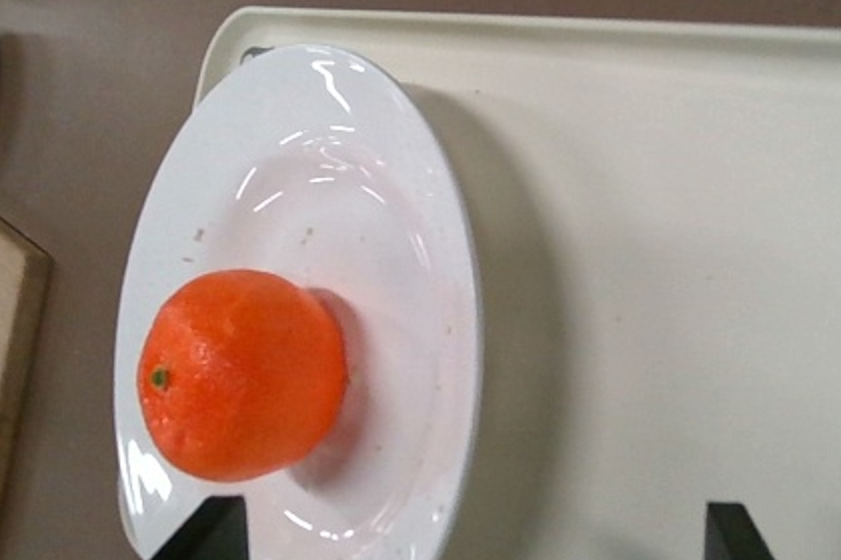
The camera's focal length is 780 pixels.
[request] Along the approach axis only, how far from the fingertips to the orange?
[reply] about 8.9 centimetres
[request] The cream rectangular bear-printed tray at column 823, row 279 on the left side of the tool?
[reply] no
[request] How far do the arm's fingertips sit from the plate at column 309, row 175?
[reply] about 18.3 centimetres
[request] distance camera the cream rectangular bear-printed tray
[reply] about 18.6 centimetres
[request] The orange — how much sideways and how much up or down to line up?
[reply] 8.3 centimetres left and 0.7 centimetres up
[request] Which way, up or down in the wrist camera picture, should the jaws move so they point straight at the cream rectangular bear-printed tray?
[reply] up
